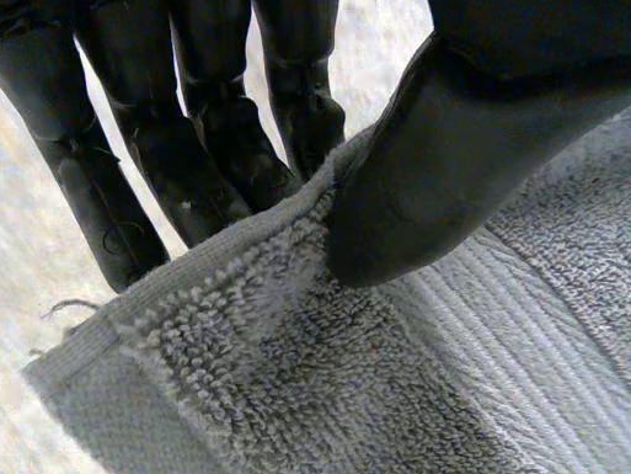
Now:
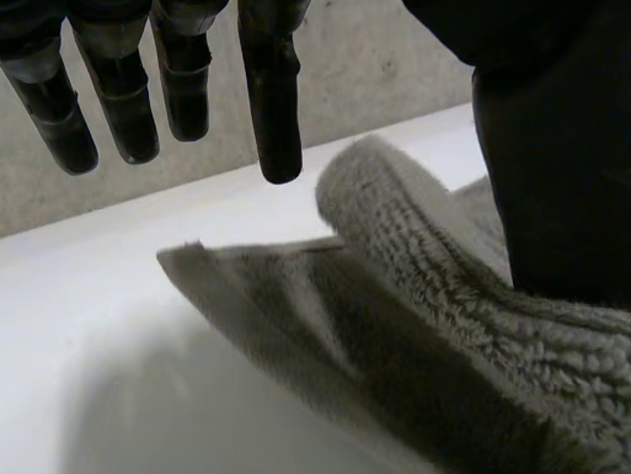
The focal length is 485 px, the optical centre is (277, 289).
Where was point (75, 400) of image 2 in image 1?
out of view
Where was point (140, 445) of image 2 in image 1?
out of view
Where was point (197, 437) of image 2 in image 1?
out of view
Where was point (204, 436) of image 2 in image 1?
out of view
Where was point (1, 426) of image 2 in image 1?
out of view
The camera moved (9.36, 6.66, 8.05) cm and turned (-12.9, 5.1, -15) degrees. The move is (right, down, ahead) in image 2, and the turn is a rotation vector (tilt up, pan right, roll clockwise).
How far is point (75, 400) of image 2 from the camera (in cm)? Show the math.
Same point in image 1: out of view, so can't triangulate
Estimated depth: about 27.8 cm
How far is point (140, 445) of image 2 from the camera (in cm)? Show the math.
Same point in image 1: out of view, so can't triangulate
Estimated depth: about 24.5 cm
